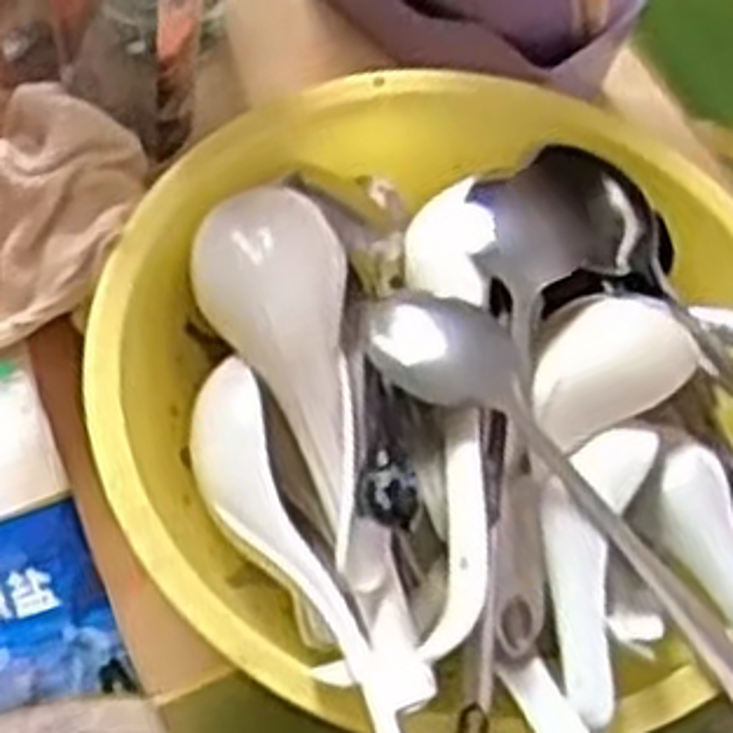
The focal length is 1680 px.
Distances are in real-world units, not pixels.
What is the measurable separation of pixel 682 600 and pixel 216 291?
7.28 inches

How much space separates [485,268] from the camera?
591mm

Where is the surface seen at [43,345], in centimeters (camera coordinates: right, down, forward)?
(-11.8, -0.8, 60.8)

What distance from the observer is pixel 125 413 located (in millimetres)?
559

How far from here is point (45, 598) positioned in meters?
0.553

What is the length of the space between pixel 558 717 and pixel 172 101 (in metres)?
0.264

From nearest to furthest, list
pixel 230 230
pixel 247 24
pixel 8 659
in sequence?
1. pixel 8 659
2. pixel 230 230
3. pixel 247 24

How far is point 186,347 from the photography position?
611 mm

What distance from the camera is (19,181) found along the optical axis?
60.8cm

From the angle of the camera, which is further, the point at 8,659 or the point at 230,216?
the point at 230,216

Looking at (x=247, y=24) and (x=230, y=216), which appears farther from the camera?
(x=247, y=24)

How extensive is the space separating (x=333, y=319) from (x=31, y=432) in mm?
113

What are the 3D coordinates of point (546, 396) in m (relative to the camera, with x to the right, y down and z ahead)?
(0.060, 0.010, 0.570)

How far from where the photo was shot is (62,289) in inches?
23.44

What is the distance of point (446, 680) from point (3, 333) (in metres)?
0.204

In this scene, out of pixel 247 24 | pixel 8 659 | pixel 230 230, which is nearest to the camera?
pixel 8 659

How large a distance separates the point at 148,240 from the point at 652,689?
225 millimetres

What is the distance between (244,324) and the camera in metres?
0.573

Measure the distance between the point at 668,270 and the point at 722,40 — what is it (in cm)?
16.8

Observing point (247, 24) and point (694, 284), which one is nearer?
point (694, 284)

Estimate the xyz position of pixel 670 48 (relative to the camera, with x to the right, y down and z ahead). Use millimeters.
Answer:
(136, -143, 760)

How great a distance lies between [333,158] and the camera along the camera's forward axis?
0.653m

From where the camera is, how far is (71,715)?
1.777 feet
